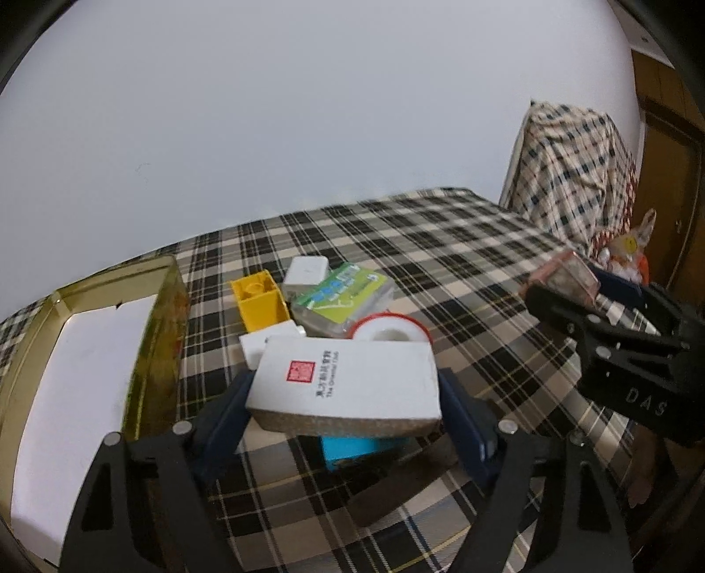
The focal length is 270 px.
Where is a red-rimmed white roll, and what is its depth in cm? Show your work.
Pixel: (388, 331)
Edges: (354, 325), (426, 328)
Apparent size = sqrt((426 - 354)^2 + (328 - 325)^2) = 72 px
Real size ≈ 5.2 cm
Distance = focal length * real size / apparent size = 270 * 5.2 / 72 = 19.5 cm
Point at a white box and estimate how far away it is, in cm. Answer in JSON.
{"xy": [348, 379], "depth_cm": 11.1}
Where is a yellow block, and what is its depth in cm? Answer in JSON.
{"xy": [260, 304], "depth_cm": 18.7}
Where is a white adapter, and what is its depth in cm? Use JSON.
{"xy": [306, 271], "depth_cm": 25.1}
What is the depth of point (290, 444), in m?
0.14
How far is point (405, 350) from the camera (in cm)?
12.1
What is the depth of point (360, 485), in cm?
12.1
